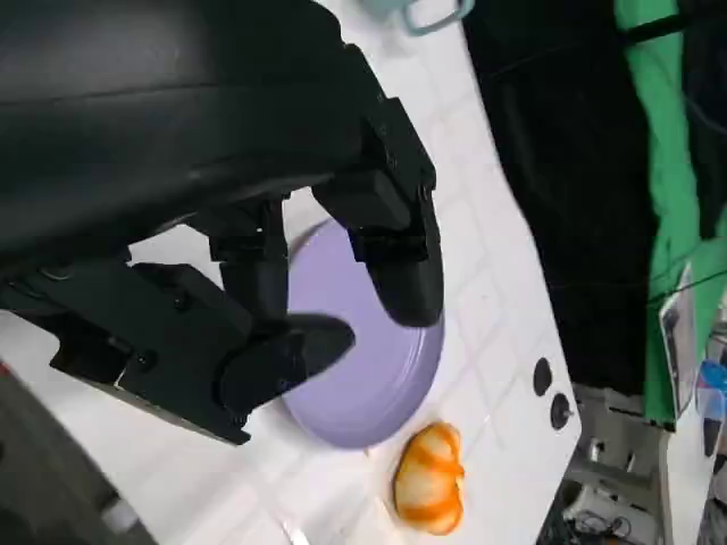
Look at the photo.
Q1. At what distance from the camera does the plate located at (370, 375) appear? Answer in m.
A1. About 0.394 meters

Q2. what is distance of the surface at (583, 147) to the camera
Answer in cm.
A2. About 77.2 centimeters

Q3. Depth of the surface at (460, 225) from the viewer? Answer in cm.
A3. About 51.1 centimeters

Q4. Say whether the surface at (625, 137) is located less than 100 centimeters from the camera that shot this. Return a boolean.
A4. True

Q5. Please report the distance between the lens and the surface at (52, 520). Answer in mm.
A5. About 791 millimeters

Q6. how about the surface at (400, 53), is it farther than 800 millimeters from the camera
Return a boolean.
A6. False

